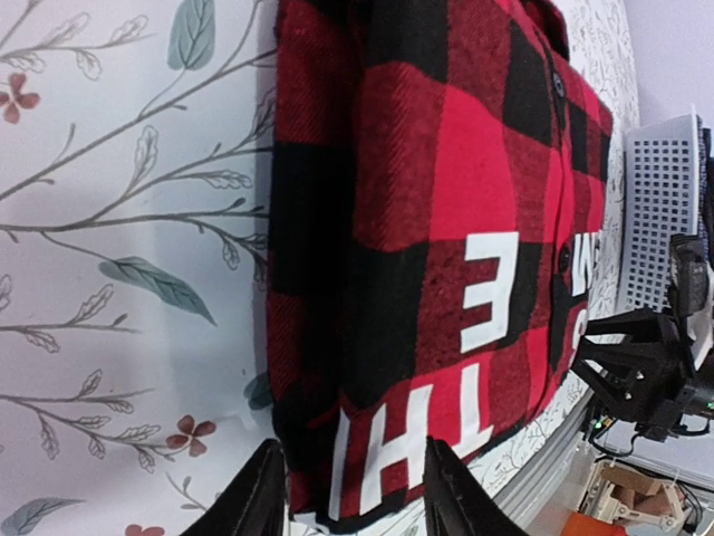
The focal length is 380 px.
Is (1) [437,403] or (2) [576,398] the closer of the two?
(1) [437,403]

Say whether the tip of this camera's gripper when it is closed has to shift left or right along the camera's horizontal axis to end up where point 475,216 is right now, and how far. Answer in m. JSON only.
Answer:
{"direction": "right", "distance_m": 0.034}

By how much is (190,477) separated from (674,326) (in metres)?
0.332

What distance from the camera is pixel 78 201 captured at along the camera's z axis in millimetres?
73

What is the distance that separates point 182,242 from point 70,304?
0.110ft

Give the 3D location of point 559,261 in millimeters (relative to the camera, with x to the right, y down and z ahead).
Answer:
(95, -1, 158)

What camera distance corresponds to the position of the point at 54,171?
6.8cm

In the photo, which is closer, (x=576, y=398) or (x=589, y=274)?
(x=589, y=274)

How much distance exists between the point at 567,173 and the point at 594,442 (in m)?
0.603

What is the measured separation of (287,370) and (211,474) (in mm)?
45

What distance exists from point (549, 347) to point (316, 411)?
11.2cm

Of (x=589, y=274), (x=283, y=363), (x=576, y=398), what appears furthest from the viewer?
(x=576, y=398)

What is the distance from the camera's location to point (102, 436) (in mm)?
81

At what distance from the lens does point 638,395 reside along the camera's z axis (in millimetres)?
215

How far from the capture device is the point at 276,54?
100 mm

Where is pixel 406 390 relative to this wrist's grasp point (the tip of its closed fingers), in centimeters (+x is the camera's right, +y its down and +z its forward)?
(1.4, -1.8, 0.3)

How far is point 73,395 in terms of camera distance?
76 mm

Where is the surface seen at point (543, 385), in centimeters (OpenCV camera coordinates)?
(8.9, 5.7, 15.6)

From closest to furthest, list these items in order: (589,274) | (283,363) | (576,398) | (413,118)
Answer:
(413,118), (283,363), (589,274), (576,398)

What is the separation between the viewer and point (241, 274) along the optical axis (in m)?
0.104

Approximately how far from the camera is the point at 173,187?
0.291 ft

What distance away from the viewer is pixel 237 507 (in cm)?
6.1

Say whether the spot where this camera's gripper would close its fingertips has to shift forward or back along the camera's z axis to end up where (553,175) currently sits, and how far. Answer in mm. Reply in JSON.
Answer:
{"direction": "forward", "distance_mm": 46}

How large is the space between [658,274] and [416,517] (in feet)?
1.372

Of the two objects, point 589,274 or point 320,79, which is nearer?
point 320,79

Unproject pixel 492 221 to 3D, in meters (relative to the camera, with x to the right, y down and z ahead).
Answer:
(0.042, -0.013, 0.110)

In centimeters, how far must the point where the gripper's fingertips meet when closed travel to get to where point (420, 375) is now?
2.8
